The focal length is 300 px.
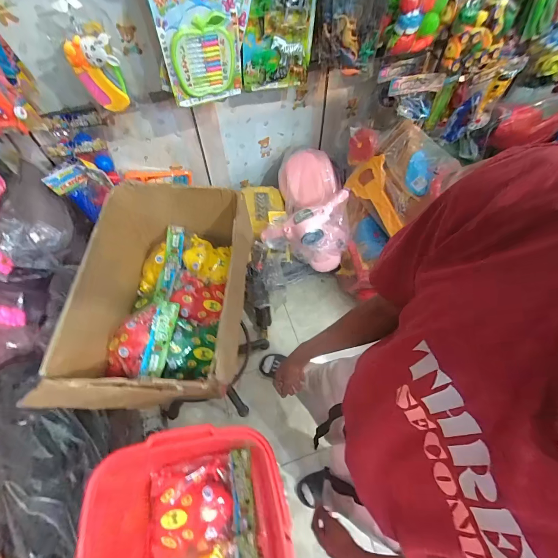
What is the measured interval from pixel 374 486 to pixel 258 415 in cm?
106.8

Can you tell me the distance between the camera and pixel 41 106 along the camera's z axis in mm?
1003

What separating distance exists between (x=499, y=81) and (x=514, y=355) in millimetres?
1527

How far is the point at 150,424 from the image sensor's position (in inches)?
46.25

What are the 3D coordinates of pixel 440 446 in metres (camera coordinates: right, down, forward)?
(0.130, 0.135, 0.242)

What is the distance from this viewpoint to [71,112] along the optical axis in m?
1.084

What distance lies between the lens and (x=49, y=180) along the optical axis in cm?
97.3

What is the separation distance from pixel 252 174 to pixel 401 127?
29.10 inches

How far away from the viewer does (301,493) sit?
1.124 m

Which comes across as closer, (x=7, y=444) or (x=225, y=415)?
(x=7, y=444)

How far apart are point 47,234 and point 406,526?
3.699ft

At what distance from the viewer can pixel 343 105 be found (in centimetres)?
138.1

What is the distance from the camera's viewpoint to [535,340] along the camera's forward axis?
17.8 cm

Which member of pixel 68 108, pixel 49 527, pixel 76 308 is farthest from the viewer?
pixel 68 108

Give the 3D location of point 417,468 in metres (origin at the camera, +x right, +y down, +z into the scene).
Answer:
(0.125, 0.170, 0.272)

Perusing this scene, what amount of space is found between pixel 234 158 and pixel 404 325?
1.387 meters

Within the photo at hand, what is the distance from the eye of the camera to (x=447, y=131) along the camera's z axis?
4.294ft

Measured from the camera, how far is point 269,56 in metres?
1.018

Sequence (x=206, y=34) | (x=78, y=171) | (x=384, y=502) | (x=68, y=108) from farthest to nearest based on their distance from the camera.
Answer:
1. (x=68, y=108)
2. (x=78, y=171)
3. (x=206, y=34)
4. (x=384, y=502)

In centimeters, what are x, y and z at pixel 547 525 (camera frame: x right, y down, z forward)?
(15.4, 14.1, 17.3)

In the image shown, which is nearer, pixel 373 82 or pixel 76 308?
pixel 76 308

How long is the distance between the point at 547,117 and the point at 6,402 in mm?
2238
